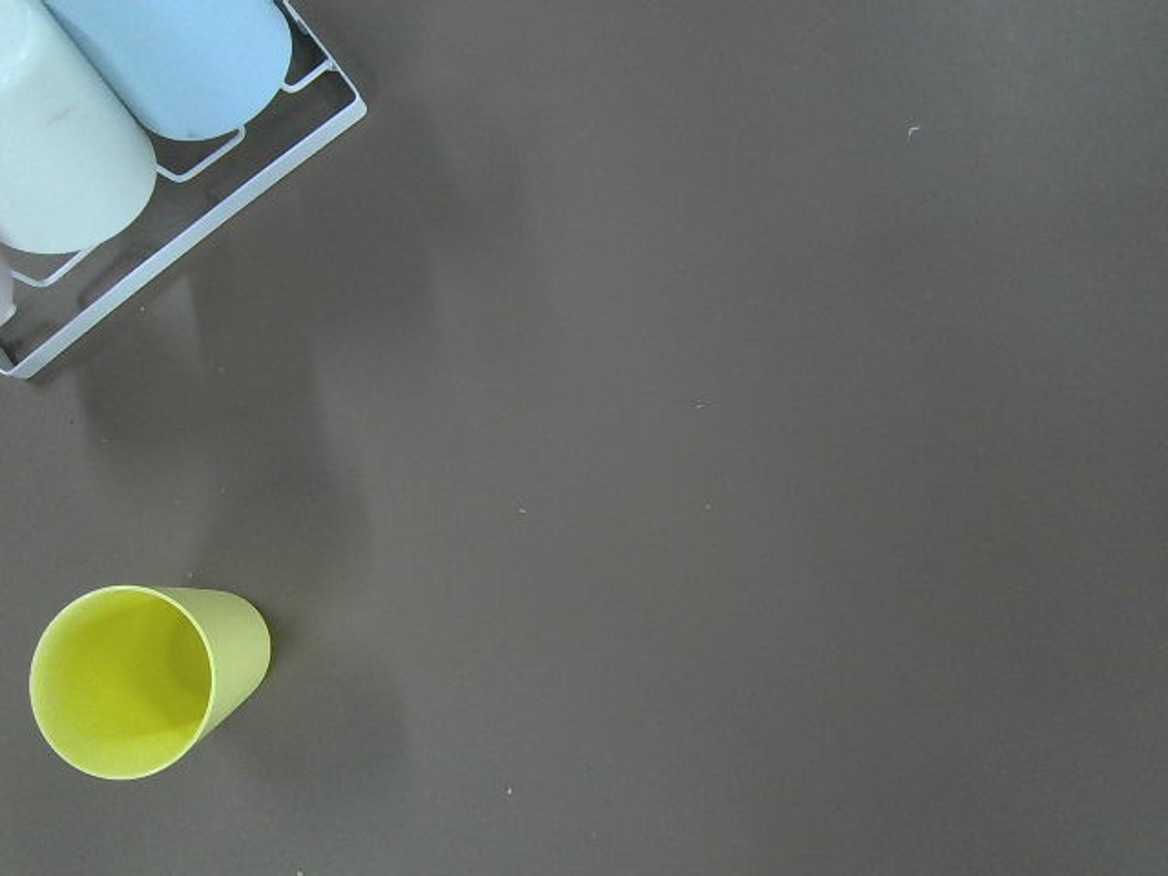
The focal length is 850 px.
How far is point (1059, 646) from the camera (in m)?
0.409
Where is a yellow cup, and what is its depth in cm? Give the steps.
Pixel: (139, 667)
Opposite edges: (149, 588), (149, 772)
Size in the image = 772 − 588 = 184 px
Actual size ≈ 8.3 cm
Distance from the camera = focal length × actual size / size in the image = 850 × 8.3 / 184 = 38.3 cm
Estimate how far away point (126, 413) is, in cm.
43.9
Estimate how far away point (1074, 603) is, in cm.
41.0
